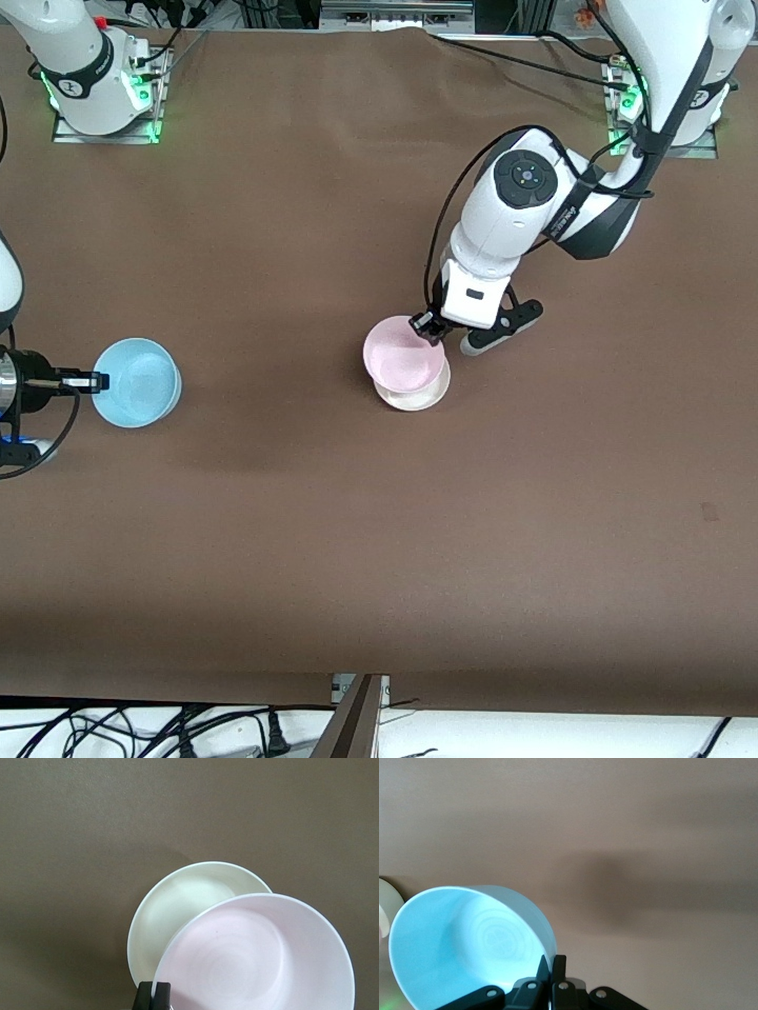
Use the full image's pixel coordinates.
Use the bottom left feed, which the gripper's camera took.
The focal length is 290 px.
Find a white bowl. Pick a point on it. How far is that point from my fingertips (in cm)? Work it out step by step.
Where the fingertips would meet: at (154, 999), depth ≈ 16.4 cm
White bowl: at (178, 909), depth ≈ 23.2 cm
Ahead = object depth − fingertip depth = 23.2 − 16.4 = 6.8 cm
Right of the fingertips ≈ 1.5 cm
Down from the fingertips ≈ -4.7 cm
Distance = √(ahead² + right² + down²) = √(6.8² + 1.5² + (-4.7)²) = 8.4 cm
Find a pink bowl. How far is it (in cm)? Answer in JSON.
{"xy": [258, 977], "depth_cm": 18.5}
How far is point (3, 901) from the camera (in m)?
0.211
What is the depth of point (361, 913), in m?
0.286
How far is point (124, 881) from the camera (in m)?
0.229
